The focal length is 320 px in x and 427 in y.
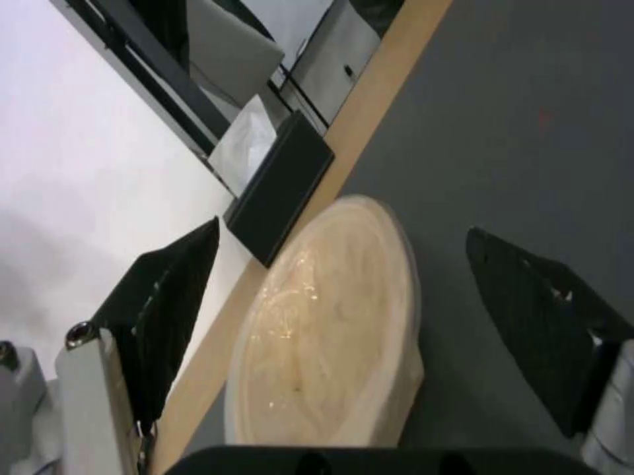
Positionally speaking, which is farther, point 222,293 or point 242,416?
point 222,293

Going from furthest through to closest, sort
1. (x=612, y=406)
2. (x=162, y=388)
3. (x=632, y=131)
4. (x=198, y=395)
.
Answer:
(x=198, y=395)
(x=632, y=131)
(x=162, y=388)
(x=612, y=406)

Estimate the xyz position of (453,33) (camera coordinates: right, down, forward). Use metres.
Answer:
(0.186, -0.212, 0.432)

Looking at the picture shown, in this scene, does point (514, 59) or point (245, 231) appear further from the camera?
point (245, 231)

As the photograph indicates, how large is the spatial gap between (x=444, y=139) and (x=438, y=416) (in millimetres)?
211

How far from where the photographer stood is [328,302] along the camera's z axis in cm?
26.3

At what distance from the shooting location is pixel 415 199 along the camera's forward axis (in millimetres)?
305

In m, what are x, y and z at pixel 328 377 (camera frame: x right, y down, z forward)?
(0.009, 0.074, 0.233)

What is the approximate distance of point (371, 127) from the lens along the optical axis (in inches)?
19.47

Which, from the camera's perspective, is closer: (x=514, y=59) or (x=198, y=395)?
(x=514, y=59)

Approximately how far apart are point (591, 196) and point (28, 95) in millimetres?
770

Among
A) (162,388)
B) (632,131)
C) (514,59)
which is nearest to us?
(162,388)

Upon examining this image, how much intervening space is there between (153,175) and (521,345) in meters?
0.661

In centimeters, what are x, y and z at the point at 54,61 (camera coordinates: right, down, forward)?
(-46.1, -23.8, 55.5)

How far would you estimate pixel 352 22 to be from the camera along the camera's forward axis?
2.911m

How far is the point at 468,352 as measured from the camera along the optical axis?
0.609 feet

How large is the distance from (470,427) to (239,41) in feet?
5.653

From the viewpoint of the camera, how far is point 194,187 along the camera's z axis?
2.126ft

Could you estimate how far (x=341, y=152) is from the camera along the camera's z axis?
55.1 cm

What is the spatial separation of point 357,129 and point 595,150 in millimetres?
389

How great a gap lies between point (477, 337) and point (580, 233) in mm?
67

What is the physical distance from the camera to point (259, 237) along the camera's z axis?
0.535 m

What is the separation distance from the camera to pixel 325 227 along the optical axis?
0.268m
